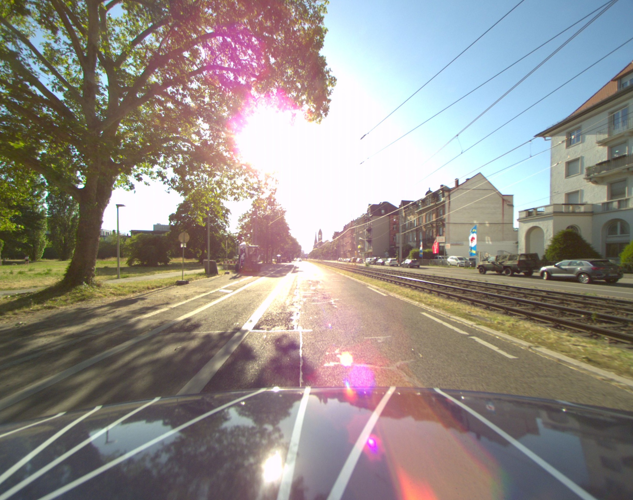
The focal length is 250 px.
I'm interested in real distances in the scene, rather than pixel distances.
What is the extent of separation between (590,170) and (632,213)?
5.24m

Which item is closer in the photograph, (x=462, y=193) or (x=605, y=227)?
(x=605, y=227)

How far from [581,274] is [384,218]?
6528cm

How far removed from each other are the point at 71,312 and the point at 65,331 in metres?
1.98

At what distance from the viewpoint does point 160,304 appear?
28.7 ft

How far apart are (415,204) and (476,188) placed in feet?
48.3

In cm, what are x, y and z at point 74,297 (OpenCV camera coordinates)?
(-799, 156, 794)

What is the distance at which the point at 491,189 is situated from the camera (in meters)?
51.5

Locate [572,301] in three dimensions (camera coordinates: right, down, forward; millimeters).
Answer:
(9250, 1891, 9285)

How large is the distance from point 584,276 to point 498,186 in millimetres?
42596

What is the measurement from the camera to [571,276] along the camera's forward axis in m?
17.2

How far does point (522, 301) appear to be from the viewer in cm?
936

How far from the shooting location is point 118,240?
49.8 feet

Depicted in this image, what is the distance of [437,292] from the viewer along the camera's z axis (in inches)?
413

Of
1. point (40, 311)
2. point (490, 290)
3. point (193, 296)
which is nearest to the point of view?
point (40, 311)

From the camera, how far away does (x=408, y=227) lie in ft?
224

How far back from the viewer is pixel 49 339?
16.3 feet

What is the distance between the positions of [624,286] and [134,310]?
959 inches

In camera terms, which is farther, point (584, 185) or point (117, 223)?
point (584, 185)

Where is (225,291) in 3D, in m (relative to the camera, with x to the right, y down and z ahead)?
(-4.73, 2.14, 12.62)

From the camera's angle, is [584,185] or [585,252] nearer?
[585,252]

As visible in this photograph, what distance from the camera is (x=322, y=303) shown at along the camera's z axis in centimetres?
887

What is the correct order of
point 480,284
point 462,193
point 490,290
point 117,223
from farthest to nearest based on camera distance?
point 462,193 > point 117,223 > point 480,284 > point 490,290
